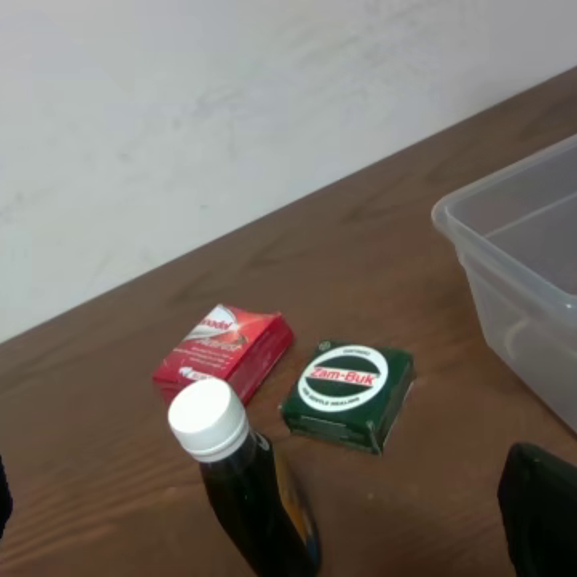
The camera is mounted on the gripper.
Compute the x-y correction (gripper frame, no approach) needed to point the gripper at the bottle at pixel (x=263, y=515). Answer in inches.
right: 0.4, down: 4.5
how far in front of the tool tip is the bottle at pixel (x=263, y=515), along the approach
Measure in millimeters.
87
